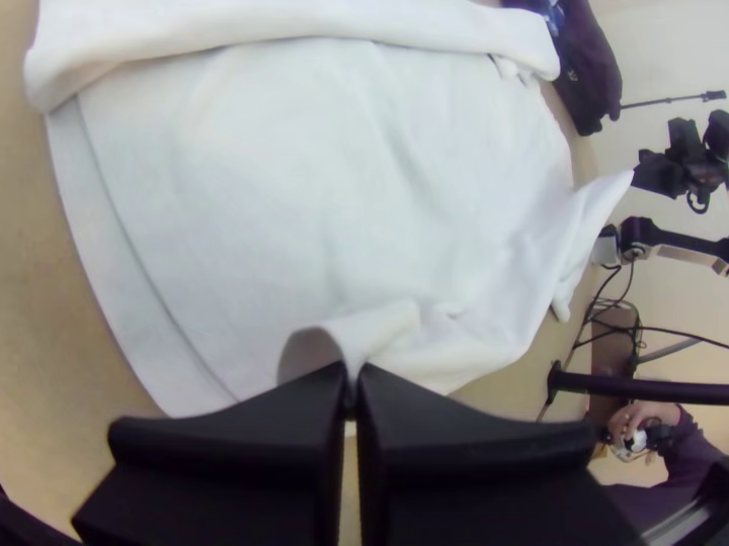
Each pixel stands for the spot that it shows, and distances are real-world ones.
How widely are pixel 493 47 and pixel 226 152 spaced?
0.341 meters

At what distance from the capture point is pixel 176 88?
13.8 cm

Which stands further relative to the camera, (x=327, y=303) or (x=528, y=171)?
(x=528, y=171)

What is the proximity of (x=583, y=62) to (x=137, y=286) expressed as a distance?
695 mm

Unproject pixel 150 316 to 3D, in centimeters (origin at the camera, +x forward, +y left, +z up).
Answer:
(13.2, 9.3, -1.9)

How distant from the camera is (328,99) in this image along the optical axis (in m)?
0.198

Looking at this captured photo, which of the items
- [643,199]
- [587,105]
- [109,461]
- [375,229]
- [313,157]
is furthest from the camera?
[643,199]

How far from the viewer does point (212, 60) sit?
0.149 m

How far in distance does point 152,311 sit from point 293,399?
0.346ft

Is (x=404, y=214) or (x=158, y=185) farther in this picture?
(x=404, y=214)

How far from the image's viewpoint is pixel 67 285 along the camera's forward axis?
0.350 ft

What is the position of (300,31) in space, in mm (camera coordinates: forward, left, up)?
(172, 37, 147)

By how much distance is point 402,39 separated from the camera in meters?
0.237

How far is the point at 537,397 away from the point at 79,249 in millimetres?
479

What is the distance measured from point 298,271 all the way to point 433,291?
0.341 ft

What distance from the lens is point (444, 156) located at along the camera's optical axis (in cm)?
26.8

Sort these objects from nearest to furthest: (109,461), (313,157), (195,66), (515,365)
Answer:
(109,461), (195,66), (313,157), (515,365)

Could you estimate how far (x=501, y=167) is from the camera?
336 millimetres

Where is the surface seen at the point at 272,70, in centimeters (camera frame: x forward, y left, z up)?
(17.3, 5.2, 11.8)

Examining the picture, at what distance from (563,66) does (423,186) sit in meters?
0.518

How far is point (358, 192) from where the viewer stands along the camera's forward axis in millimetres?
210

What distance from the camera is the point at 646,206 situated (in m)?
1.107

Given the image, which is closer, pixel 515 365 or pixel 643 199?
pixel 515 365
